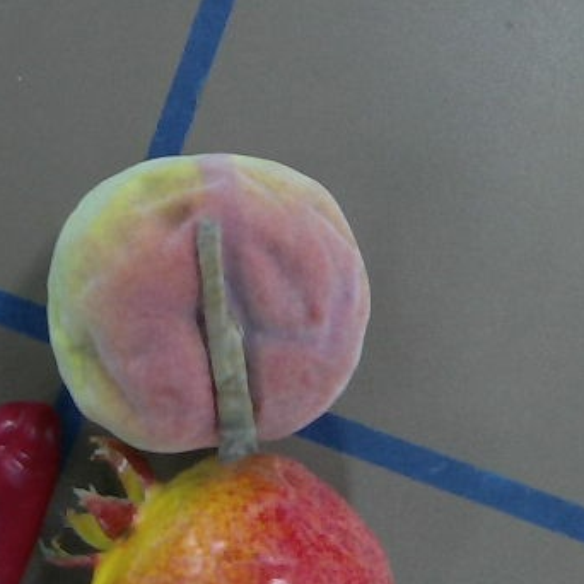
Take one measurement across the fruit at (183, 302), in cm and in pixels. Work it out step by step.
Actual size: about 7.6 cm
Opposite edges: (50, 320), (365, 279)
Apparent size = sqrt((365 - 50)^2 + (320 - 279)^2) = 318 px
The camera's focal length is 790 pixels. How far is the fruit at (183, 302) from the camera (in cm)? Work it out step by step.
Distance = focal length * actual size / apparent size = 790 * 7.6 / 318 = 18.9 cm
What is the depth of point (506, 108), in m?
0.25
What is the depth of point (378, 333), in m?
0.24
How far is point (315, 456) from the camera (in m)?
0.24
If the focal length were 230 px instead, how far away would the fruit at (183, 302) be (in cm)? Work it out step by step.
Distance = focal length * actual size / apparent size = 230 * 7.6 / 318 = 5.5 cm
